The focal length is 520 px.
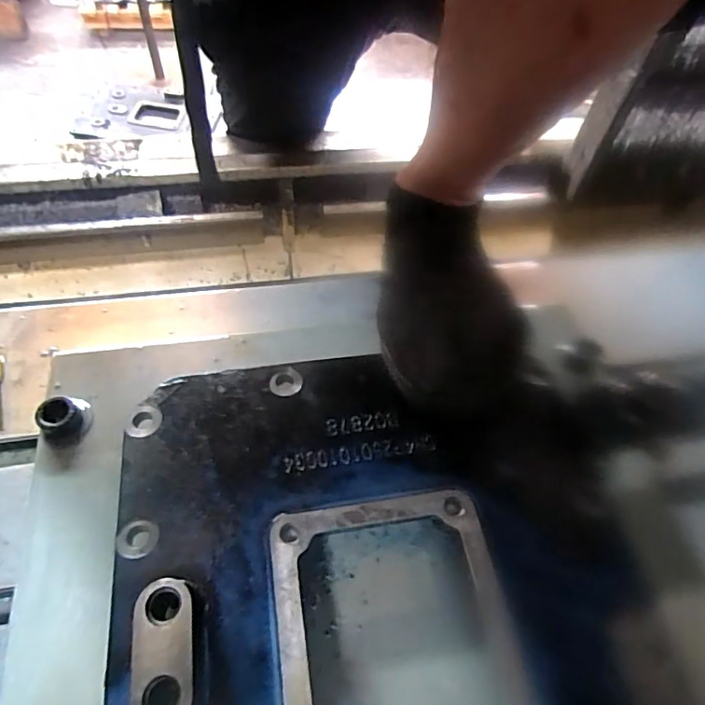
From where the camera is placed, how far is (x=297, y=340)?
1.267ft

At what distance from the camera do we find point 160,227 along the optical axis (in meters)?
0.672

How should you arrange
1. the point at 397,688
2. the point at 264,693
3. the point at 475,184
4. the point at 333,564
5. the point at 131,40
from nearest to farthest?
1. the point at 264,693
2. the point at 397,688
3. the point at 333,564
4. the point at 475,184
5. the point at 131,40

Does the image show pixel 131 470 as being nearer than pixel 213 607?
No

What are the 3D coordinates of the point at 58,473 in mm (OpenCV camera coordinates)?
(-180, 74, 316)

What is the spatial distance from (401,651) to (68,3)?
2.601 metres

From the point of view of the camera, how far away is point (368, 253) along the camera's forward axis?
0.815 meters

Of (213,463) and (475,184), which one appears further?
(475,184)

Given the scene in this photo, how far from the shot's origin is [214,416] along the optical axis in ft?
1.016

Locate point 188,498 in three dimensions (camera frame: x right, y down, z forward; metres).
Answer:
(-0.089, 0.079, 0.281)

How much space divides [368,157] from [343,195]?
3.41 inches

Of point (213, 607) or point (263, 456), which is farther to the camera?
point (263, 456)

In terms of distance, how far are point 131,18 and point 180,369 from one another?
7.566 feet

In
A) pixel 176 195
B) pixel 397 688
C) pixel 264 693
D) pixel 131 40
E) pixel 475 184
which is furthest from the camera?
pixel 131 40

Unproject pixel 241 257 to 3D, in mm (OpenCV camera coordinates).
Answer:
(-170, -145, 794)

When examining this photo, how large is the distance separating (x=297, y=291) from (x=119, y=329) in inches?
5.75

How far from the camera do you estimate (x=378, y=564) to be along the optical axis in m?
0.303

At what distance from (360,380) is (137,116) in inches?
55.56

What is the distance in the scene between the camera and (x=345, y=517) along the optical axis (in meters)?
0.278

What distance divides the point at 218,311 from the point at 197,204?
34.2 cm

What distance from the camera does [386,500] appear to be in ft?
0.931

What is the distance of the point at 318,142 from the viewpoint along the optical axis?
2.267 feet

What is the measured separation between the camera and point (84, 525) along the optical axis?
30.6 cm
